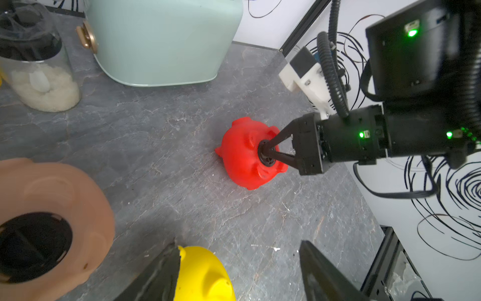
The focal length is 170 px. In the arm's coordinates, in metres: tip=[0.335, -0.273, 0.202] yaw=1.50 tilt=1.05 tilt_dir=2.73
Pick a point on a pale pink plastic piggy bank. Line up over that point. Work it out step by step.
Pale pink plastic piggy bank: at (51, 193)
Spot straight below the gripper: (171, 248)
Error right in the image: about -0.116 m
Error up in the image: about 0.036 m
Image right, in the arm's axes = (cos(yaw), sin(yaw)) = (cos(1.50), sin(1.50)) = (0.071, 0.997)
Image up, in the arm's axes = (-sin(yaw), cos(yaw)) = (-0.997, 0.071)
Move = error right * image right + error up * image up = -0.116 * (0.071, 0.997) + 0.036 * (-0.997, 0.071) = (-0.044, -0.113) m
Target = tip + move = (0.335, -0.273) + (-0.044, -0.113) = (0.291, -0.386) m
Distance to move = sqrt((-0.044)^2 + (-0.113)^2) = 0.121 m
Already lined up (within 0.02 m)? 0.121 >= 0.02, so no
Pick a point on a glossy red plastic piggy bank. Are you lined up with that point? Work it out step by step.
Glossy red plastic piggy bank: at (241, 153)
Spot straight below the gripper: (171, 248)
Error right in the image: about 0.069 m
Error up in the image: about 0.124 m
Image right, in the arm's axes = (cos(yaw), sin(yaw)) = (cos(1.50), sin(1.50)) = (0.071, 0.997)
Image up, in the arm's axes = (-sin(yaw), cos(yaw)) = (-0.997, 0.071)
Move = error right * image right + error up * image up = 0.069 * (0.071, 0.997) + 0.124 * (-0.997, 0.071) = (-0.119, 0.078) m
Target = tip + move = (0.335, -0.273) + (-0.119, 0.078) = (0.216, -0.195) m
Distance to move = sqrt((-0.119)^2 + 0.078^2) = 0.142 m
Lined up (within 0.02 m)? 0.142 >= 0.02, so no
